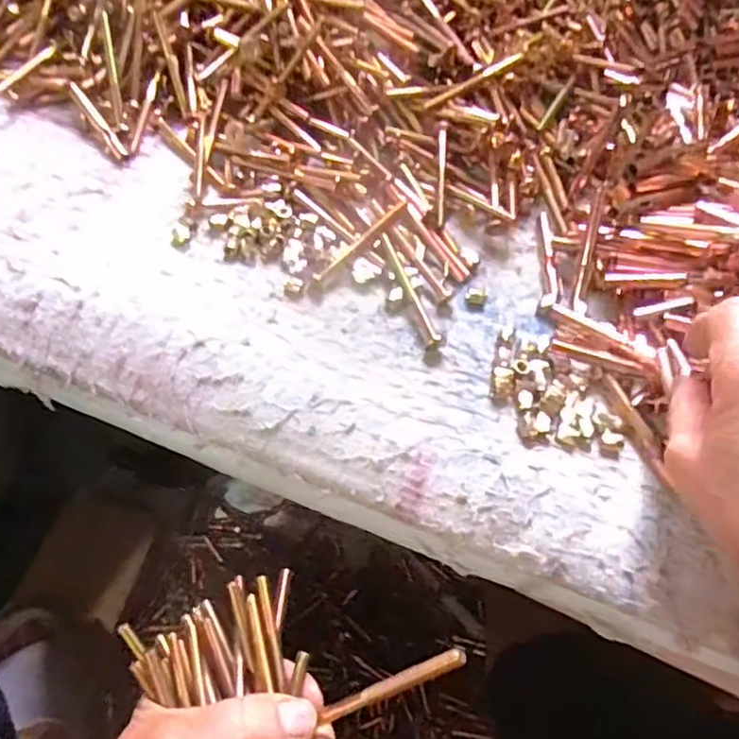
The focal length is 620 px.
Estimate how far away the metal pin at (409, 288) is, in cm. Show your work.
Edges: (383, 233), (436, 348)
Actual span ≈ 6.5 cm
Span in pixels = sqrt((436 - 383)^2 + (348 - 233)^2) = 127 px
Distance = focal length * actual span / span in pixels = 620 * 6.5 / 127 = 31.7 cm
